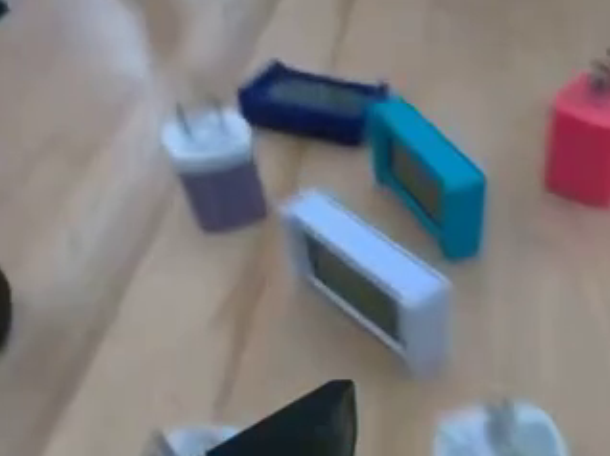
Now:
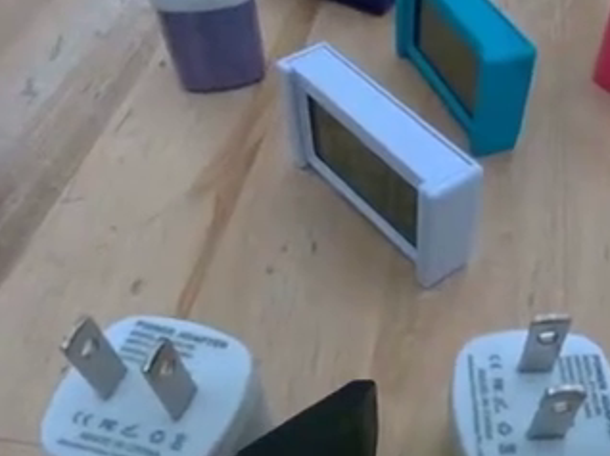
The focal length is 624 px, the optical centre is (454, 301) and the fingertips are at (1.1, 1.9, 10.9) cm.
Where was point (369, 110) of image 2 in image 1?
[353, 241]
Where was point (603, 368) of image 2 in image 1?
[551, 432]
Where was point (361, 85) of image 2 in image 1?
[345, 220]
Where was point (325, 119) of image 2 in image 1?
[319, 250]
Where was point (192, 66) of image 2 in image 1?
[208, 212]
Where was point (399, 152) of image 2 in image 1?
[381, 273]
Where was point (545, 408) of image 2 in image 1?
out of view
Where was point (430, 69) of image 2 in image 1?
[404, 192]
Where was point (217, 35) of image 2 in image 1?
[226, 185]
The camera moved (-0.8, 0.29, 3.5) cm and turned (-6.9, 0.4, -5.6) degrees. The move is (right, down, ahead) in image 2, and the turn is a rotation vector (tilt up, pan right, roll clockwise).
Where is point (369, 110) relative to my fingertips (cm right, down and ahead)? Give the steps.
Same point in image 1: (353, 241)
Lens distortion: small
Without the rotation = (353, 241) rotated by (6.9, -0.4, 5.6) degrees = (357, 154)
Parallax in y = 154 - 110 = 44 px
Pixels from centre = 154 - 301 = -147 px
Depth = (focal length * move down - pixels from centre * move ahead) / parallax = (624 * 0.29 - (-147) * 3.5) / 44 = (180.96 - (-514.5)) / 44 = 695.46 / 44 = 15.8 cm
Right of the camera = (x - centre x) * depth / focal length = (369 - 454) * 15.8 / 624 = -2.2 cm
Down from the camera = (y - centre y) * depth / focal length = (110 - 301) * 15.8 / 624 = -4.8 cm
Offset = (right, down, depth) - fingertips = (-2.2, -4.8, 15.8) - (1.1, 1.9, 10.9) = (-3.3, -6.7, 4.9) cm
Between the fingers? no
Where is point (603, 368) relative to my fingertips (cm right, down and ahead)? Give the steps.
Same point in image 1: (551, 432)
Lens distortion: small
Without the rotation = (551, 432) rotated by (6.9, -0.4, 5.6) degrees = (535, 364)
Parallax in x = 535 - 603 = -68 px
Pixels from centre = 535 - 454 = 81 px
Depth = (focal length * move right - pixels from centre * move ahead) / parallax = (624 * (-0.8) - 81 * 3.5) / (-68) = (-499.2 - 283.5) / (-68) = -782.7 / (-68) = 11.5 cm
Right of the camera = (x - centre x) * depth / focal length = (603 - 454) * 11.5 / 624 = 2.7 cm
Down from the camera = (y - centre y) * depth / focal length = (368 - 301) * 11.5 / 624 = 1.2 cm
Offset = (right, down, depth) - fingertips = (2.7, 1.2, 11.5) - (1.1, 1.9, 10.9) = (1.6, -0.7, 0.6) cm
Between the fingers? maybe
